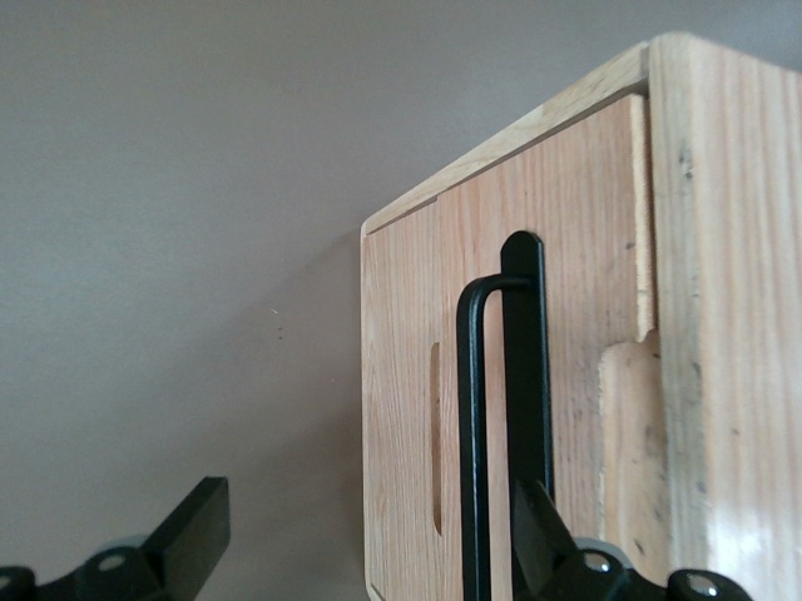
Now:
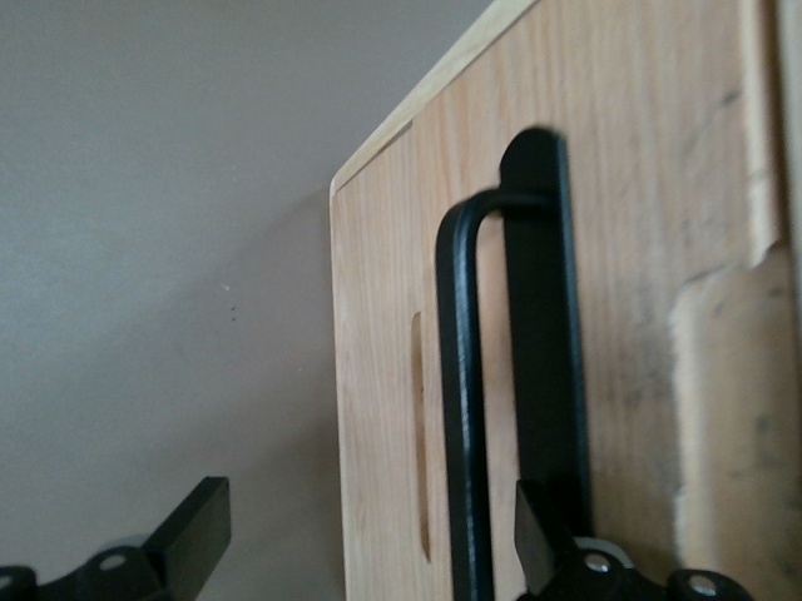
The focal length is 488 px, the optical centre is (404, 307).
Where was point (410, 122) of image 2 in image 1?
[434, 197]
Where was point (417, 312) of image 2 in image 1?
[436, 342]
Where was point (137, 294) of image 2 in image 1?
[204, 316]
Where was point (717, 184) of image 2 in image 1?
[623, 292]
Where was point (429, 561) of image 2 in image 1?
[440, 534]
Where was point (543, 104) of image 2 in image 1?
[530, 216]
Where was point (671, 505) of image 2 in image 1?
[597, 479]
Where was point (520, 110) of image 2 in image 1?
[515, 216]
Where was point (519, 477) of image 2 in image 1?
[508, 466]
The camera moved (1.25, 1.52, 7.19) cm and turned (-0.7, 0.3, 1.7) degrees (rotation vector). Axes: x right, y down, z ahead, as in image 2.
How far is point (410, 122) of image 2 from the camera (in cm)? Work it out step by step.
Match in image 1: (434, 197)
Lens distortion: small
With the camera's turn undone = (434, 197) rotated by (0.7, -0.3, -1.7) degrees = (428, 190)
Parallax in y = 190 − 122 = 68 px
Pixels from centre = 190 − 307 = -117 px
Depth = (focal length × move down − pixels from centre × move ahead) / parallax = (488 × 1.52 − (-117) × 7.19) / 68 = (741.76 − (-841.23)) / 68 = 1582.99 / 68 = 23.3 cm
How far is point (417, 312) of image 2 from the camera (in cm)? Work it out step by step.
Match in image 1: (436, 342)
Lens distortion: small
With the camera's turn undone = (436, 342) rotated by (0.7, -0.3, -1.7) degrees = (434, 335)
Parallax in y = 335 − 312 = 23 px
Pixels from centre = 335 − 307 = 28 px
Depth = (focal length × move down − pixels from centre × move ahead) / parallax = (488 × 1.52 − 28 × 7.19) / 23 = (741.76 − 201.32) / 23 = 540.44 / 23 = 23.5 cm
